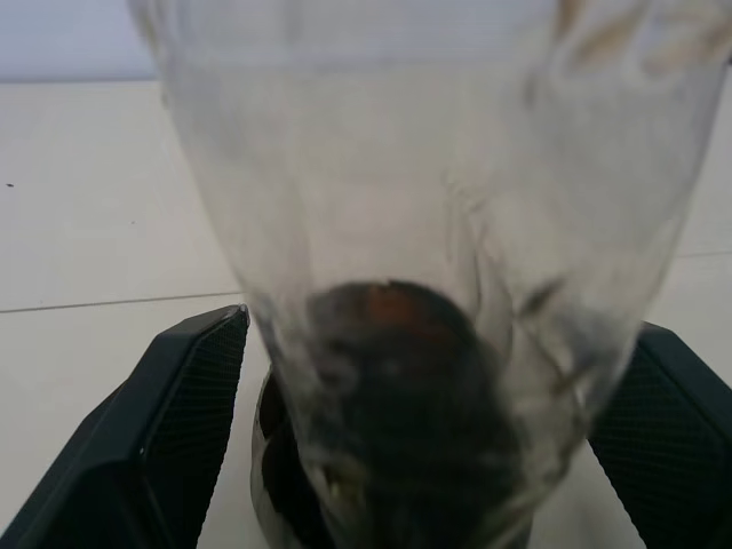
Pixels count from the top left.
is the spot at [191, 364] further away than 40 millimetres from cam
A. No B. Yes
B. Yes
what is distance of the spot at [192, 396] to the camera
A. 70 millimetres B. 297 millimetres C. 144 millimetres D. 613 millimetres
A. 70 millimetres
Estimate the distance from the camera to the spot at [683, 378].
A. 67 millimetres B. 97 millimetres
A. 67 millimetres
What's the range from the camera to the spot at [659, 356]?
A. 72 millimetres B. 150 millimetres C. 34 millimetres D. 16 millimetres
A. 72 millimetres
